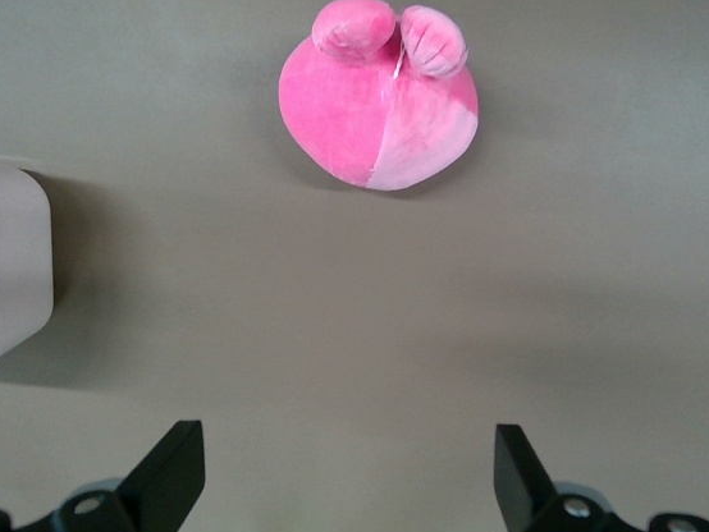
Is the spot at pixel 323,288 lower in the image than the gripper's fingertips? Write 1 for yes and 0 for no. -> 0
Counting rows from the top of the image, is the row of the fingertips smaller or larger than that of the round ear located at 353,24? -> larger
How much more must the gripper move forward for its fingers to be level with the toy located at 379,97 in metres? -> 0.245 m
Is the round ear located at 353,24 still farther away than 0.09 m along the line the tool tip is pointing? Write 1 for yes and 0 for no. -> 1
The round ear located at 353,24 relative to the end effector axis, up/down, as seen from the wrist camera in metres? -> up: 0.195 m
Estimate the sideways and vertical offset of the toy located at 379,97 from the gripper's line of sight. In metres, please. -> right: 0.007 m, up: 0.157 m
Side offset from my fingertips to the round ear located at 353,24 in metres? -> left: 0.010 m
